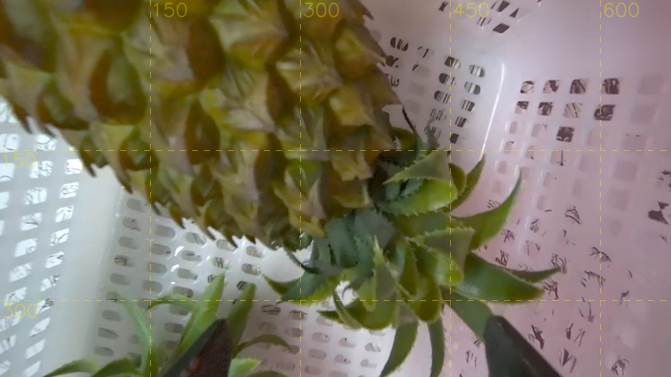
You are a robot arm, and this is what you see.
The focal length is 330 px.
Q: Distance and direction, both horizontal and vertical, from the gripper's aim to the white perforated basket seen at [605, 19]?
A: 9.8 centimeters to the right, then 7.4 centimeters up.
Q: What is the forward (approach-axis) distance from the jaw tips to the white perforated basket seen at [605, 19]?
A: ~7.7 centimeters.
